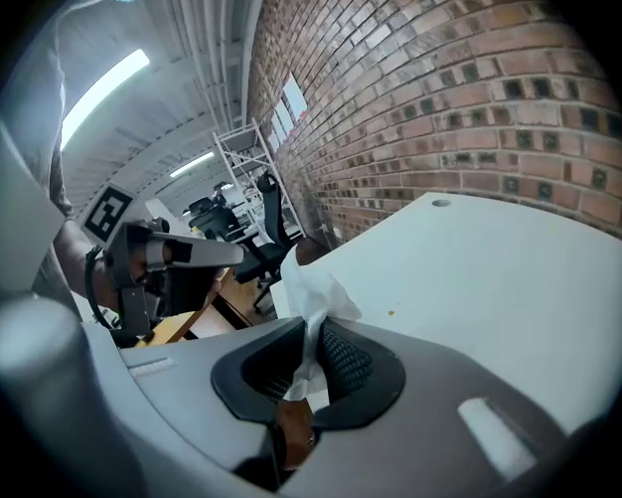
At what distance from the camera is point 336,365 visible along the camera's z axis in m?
0.080

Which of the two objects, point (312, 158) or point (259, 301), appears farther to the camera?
point (259, 301)

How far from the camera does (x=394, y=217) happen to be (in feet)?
1.244

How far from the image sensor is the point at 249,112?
69.55 inches

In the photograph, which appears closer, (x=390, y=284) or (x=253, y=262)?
(x=390, y=284)

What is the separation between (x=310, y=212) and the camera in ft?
5.631

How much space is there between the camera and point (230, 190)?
3.390 metres

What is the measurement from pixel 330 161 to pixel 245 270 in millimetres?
1012

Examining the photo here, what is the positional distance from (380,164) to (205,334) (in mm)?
2038

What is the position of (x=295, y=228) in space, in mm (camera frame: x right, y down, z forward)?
(-271, -367, 2597)

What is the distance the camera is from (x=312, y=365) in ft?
0.319

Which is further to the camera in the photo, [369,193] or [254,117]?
[254,117]

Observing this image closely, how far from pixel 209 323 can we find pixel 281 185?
2076mm

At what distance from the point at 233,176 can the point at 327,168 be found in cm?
157.7

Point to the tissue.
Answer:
(312, 288)

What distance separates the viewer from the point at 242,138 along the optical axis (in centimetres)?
187.2

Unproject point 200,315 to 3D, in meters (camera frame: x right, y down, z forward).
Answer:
(-0.332, 0.203, 0.370)

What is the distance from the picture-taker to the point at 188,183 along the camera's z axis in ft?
10.746
